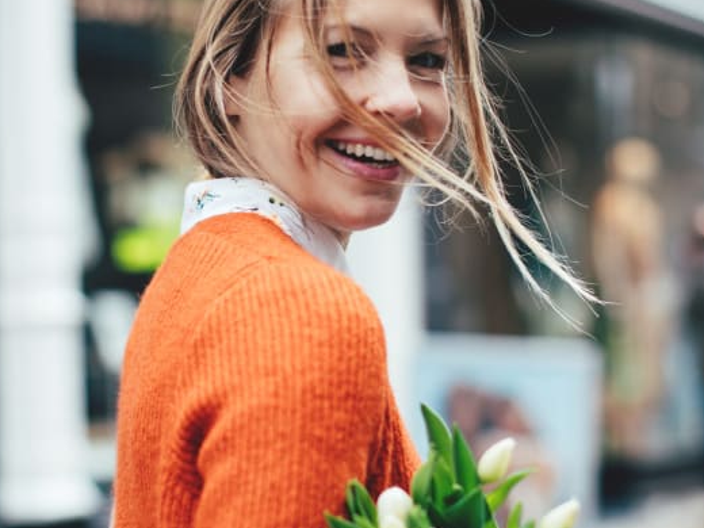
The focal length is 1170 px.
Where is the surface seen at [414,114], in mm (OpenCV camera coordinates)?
(62, -147, 1152)

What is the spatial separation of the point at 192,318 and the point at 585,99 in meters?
7.67

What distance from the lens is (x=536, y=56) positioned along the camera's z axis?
8329mm

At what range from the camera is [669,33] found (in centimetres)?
798

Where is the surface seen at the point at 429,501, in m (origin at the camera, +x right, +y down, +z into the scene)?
(0.07, 0.21, 1.05)

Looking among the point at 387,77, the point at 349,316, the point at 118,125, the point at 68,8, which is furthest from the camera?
the point at 118,125

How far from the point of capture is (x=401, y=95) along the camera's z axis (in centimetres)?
113

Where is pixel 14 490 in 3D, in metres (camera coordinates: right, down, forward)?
(-1.36, 0.91, 4.62)

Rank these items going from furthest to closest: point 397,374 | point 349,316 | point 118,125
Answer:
point 118,125, point 397,374, point 349,316

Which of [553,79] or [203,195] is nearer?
[203,195]

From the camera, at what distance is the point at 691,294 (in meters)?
8.11

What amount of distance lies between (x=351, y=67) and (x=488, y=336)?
6925mm

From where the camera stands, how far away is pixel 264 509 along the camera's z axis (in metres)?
0.87

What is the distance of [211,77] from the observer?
1.19 m

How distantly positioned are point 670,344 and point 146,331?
8174 mm

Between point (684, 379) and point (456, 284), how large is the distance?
239cm

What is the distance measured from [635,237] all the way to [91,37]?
13.8 feet

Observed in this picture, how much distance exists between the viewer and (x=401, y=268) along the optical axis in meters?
6.02

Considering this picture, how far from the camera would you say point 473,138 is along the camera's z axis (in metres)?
1.24

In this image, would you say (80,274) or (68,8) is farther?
(80,274)

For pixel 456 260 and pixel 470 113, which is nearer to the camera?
pixel 470 113

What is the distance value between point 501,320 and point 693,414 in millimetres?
2016

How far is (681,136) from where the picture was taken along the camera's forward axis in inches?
362
